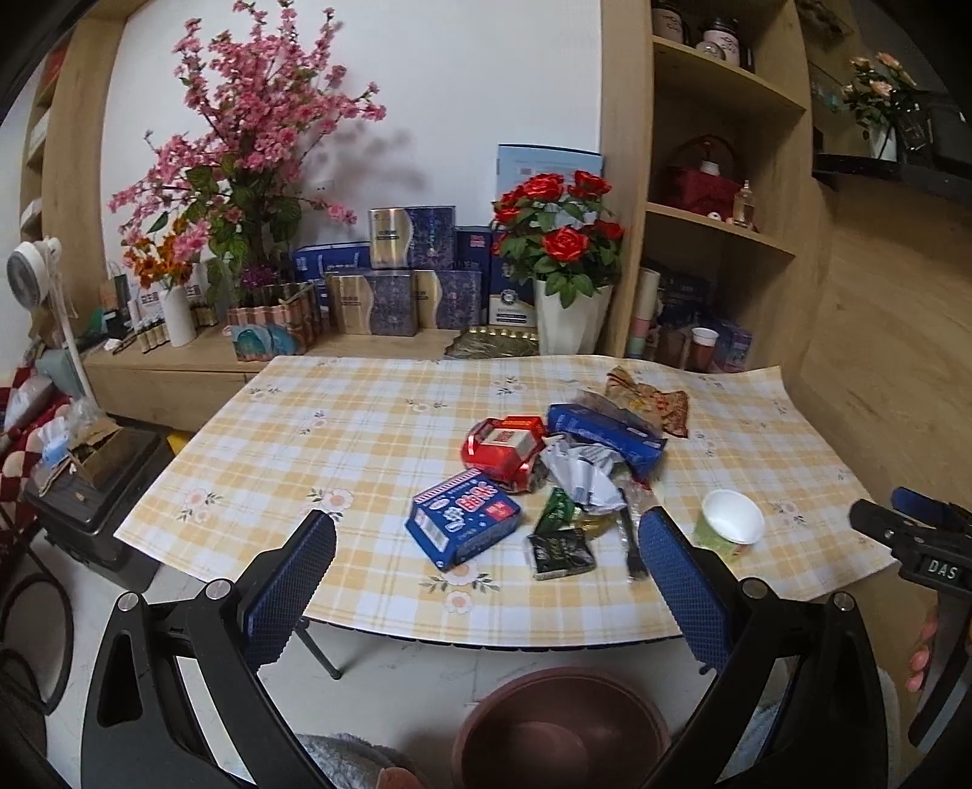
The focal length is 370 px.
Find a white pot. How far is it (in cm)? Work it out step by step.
Pixel: (571, 329)
Edges: (537, 317), (603, 322)
Span in the image = sqrt((603 - 537)^2 + (322 - 317)^2) = 66 px
True span: about 14.4 cm
Distance from the camera = focal length * true span / span in the image = 370 * 14.4 / 66 = 80.7 cm
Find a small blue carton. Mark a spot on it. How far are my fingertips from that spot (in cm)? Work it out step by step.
Where the fingertips would meet: pixel (482, 500), depth: about 13.1 cm
Small blue carton: pixel (460, 516), depth: about 36.1 cm
Ahead = object depth - fingertip depth = 36.1 - 13.1 = 23.0 cm
Right of the fingertips: about -2.2 cm
Down from the fingertips: about 7.8 cm
Straight-line distance = sqrt(ahead^2 + right^2 + down^2) = sqrt(23.0^2 + (-2.2)^2 + 7.8^2) = 24.4 cm
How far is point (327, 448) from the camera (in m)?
0.499
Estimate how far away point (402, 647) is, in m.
0.684
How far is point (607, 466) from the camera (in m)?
0.402
